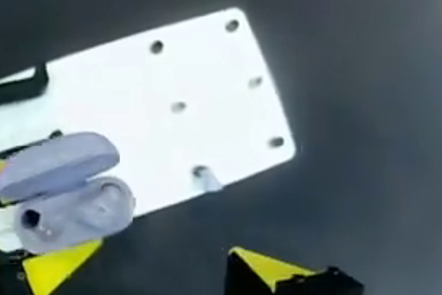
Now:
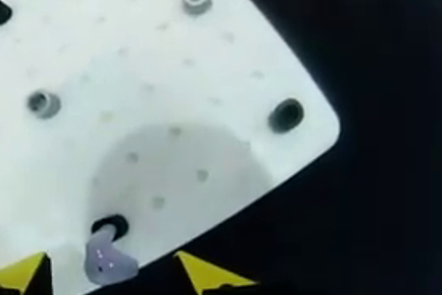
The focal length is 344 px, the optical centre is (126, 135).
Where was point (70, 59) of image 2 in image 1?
[195, 90]
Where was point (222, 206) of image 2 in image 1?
[246, 171]
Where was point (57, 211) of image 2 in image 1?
[176, 159]
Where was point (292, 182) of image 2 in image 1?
[272, 168]
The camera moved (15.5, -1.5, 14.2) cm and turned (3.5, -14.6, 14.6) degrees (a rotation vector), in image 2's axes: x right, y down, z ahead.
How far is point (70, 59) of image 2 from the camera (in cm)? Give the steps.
In image 1: (195, 90)
Lens distortion: small
With the camera's turn undone = (195, 90) rotated by (-3.5, 14.6, -14.6) degrees = (279, 79)
Parallax in x = 279 − 70 = 209 px
Pixels from centre = 279 − 126 = 153 px
Depth = (focal length × move right − pixels from centre × move ahead) ÷ parallax = (344 × 15.5 − 153 × 14.2) ÷ 209 = (5332 − 2172.6) ÷ 209 = 3159.4 ÷ 209 = 15.1 cm
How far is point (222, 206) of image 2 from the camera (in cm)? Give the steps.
In image 1: (246, 171)
Lens distortion: too large to triangulate
Depth ≈ 12.3 cm
